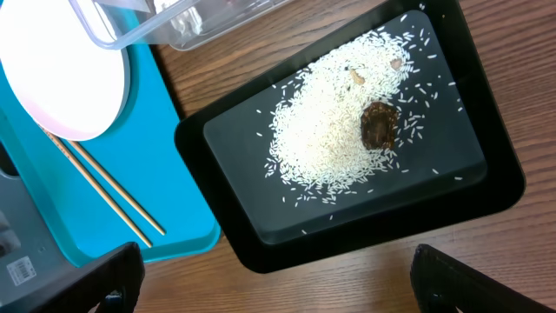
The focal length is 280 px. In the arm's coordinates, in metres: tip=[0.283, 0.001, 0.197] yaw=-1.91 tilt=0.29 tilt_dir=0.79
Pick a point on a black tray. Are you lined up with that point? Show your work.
Black tray: at (420, 201)
Going straight down, the gripper lands at: (330, 132)
Gap right in the image ≈ 0.091 m
Gap up in the image ≈ -0.062 m
Image right, in the arm's axes = (cos(yaw), sin(yaw)) = (cos(-1.91), sin(-1.91)) = (-0.333, -0.943)
Image up, in the arm's axes = (-sin(yaw), cos(yaw)) = (0.943, -0.333)
Move = gap right × image right + gap up × image up = 0.091 × (-0.333, -0.943) + (-0.062) × (0.943, -0.333) = (-0.089, -0.065) m
Goal = tip + move = (0.283, 0.001) + (-0.089, -0.065) = (0.194, -0.064) m
Length of the move = √((-0.089)² + (-0.065)²) = 0.110 m
Lined up (within 0.02 m)? 0.110 ≥ 0.02, so no
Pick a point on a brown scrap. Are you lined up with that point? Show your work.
Brown scrap: at (379, 117)
Going straight down, the gripper lands at: (330, 132)
Gap right in the image ≈ 0.043 m
Gap up in the image ≈ 0.018 m
Image right, in the arm's axes = (cos(yaw), sin(yaw)) = (cos(-1.91), sin(-1.91)) = (-0.333, -0.943)
Image up, in the arm's axes = (-sin(yaw), cos(yaw)) = (0.943, -0.333)
Move = gap right × image right + gap up × image up = 0.043 × (-0.333, -0.943) + 0.018 × (0.943, -0.333) = (0.003, -0.047) m
Goal = tip + move = (0.283, 0.001) + (0.003, -0.047) = (0.286, -0.046) m
Length of the move = √(0.003² + (-0.047)²) = 0.047 m
Lined up (within 0.02 m)? 0.047 ≥ 0.02, so no
